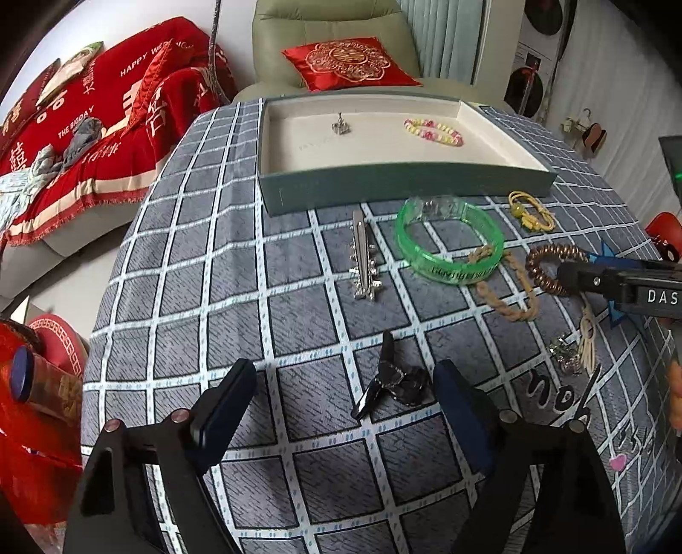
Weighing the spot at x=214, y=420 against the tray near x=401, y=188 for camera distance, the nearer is the spot at x=214, y=420.
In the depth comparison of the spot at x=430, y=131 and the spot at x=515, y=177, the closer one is the spot at x=515, y=177.
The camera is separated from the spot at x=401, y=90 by 656 millimeters.
